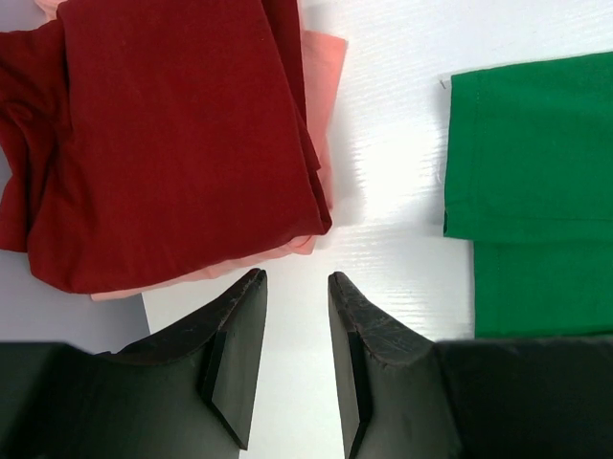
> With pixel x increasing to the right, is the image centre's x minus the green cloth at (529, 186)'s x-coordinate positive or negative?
Negative.
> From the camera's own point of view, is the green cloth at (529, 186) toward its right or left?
Right.
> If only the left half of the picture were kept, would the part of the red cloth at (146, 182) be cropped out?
No.
